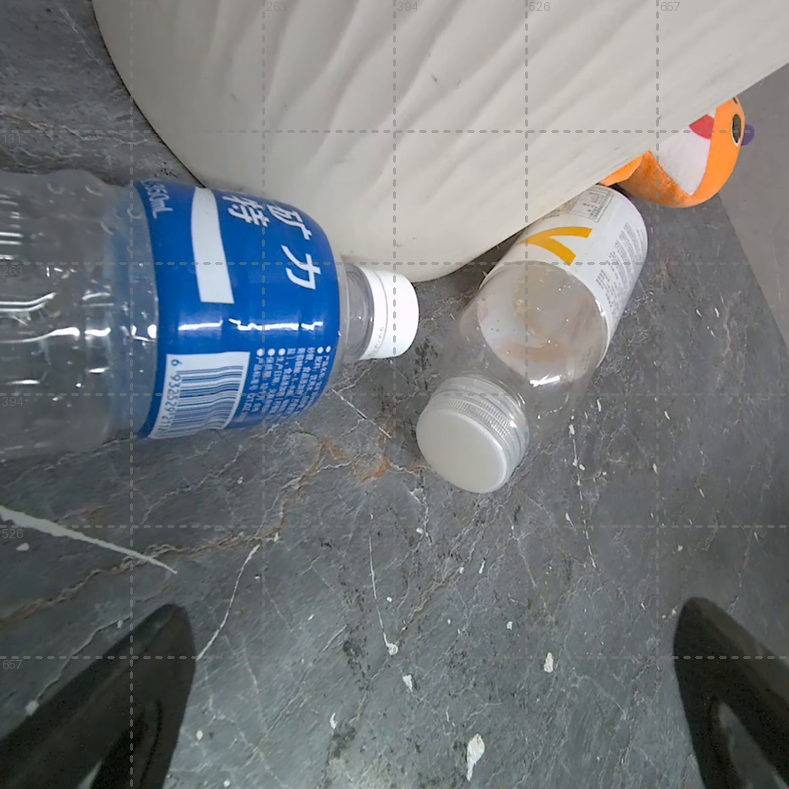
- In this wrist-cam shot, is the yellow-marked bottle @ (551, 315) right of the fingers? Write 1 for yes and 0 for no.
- 1
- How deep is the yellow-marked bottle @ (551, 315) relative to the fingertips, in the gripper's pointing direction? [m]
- 0.127 meters
